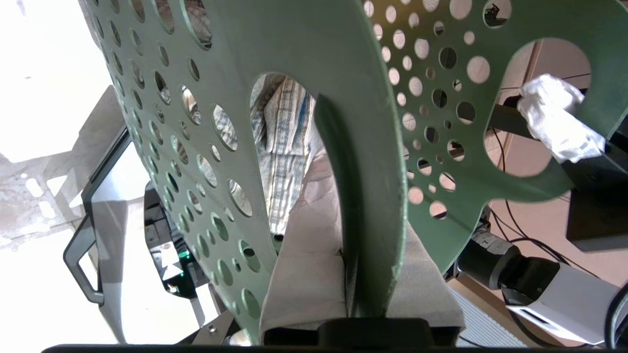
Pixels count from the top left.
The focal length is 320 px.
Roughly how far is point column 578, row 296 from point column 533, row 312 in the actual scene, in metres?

0.056 metres

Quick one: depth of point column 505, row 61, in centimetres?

19.9 centimetres

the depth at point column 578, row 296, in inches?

15.8 inches

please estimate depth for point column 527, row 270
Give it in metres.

0.450 metres

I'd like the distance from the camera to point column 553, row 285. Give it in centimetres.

42.7 centimetres

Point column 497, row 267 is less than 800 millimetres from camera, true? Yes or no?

yes

